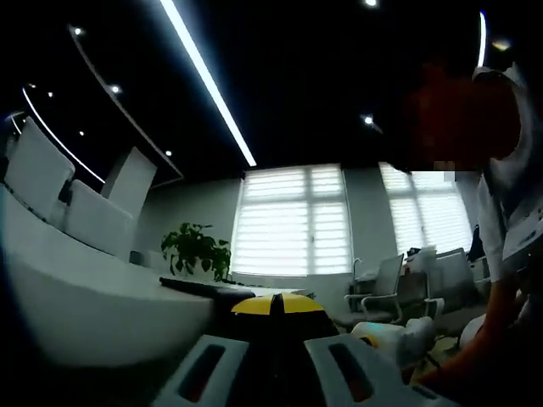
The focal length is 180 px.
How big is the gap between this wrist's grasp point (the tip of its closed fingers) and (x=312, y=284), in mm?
2324

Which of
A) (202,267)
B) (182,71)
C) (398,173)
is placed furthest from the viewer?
(398,173)

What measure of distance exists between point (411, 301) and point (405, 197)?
1.649 metres

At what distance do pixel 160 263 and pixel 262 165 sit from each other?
255.8 cm

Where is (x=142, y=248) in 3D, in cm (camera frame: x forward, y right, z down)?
(303.2, -294.4, 92.1)

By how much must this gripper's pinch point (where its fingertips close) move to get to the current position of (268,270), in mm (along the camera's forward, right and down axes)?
(2291, -112, 853)

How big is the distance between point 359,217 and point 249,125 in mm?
2184

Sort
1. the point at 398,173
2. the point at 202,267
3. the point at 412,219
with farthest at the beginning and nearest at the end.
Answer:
the point at 398,173 → the point at 412,219 → the point at 202,267

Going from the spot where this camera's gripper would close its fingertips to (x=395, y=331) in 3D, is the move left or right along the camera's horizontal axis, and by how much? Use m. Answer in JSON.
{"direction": "right", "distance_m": 0.095}

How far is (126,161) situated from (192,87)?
5.763 feet

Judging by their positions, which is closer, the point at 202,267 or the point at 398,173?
the point at 202,267

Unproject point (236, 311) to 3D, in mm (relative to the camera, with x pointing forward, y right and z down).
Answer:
(82, -22, 56)

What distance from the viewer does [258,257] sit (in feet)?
8.321

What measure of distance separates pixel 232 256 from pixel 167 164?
2.428 metres

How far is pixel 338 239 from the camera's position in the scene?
239.1cm

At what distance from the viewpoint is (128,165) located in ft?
7.612

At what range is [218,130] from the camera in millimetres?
2615

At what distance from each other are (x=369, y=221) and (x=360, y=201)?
0.358 m

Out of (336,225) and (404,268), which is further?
(336,225)

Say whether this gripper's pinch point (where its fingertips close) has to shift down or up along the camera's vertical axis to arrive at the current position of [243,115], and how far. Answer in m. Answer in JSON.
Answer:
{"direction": "up", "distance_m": 1.418}

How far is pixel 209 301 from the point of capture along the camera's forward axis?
0.074 m

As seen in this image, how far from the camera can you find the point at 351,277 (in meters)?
2.089

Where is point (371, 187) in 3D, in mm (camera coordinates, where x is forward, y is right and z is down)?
(2603, 1528, -307)

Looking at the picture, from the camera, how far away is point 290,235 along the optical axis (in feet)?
8.506

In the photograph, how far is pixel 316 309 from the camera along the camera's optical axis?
8.0 cm

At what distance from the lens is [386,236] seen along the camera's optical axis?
7.227 ft
